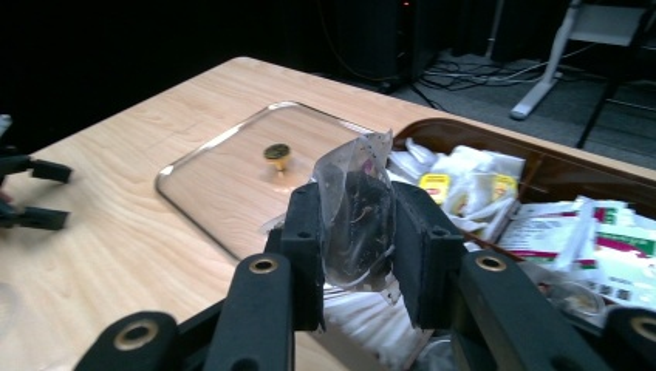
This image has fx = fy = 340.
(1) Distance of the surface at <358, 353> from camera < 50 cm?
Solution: yes
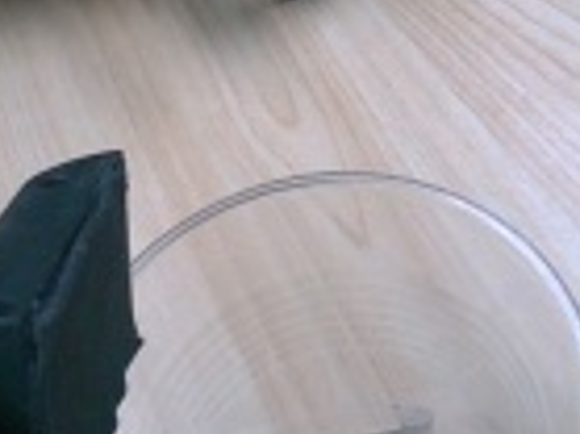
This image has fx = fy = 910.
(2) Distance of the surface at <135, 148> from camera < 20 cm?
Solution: no
